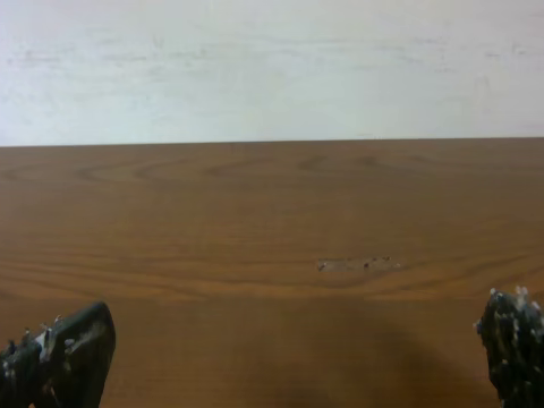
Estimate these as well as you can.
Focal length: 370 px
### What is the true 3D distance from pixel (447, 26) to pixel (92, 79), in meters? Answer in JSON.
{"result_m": 0.537}

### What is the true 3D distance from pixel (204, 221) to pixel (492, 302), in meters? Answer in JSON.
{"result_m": 0.365}

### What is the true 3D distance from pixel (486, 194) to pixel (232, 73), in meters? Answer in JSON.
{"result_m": 0.394}

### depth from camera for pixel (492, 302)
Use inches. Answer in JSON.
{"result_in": 3.5}

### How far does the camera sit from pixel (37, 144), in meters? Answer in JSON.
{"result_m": 0.650}

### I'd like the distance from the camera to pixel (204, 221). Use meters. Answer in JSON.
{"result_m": 0.429}

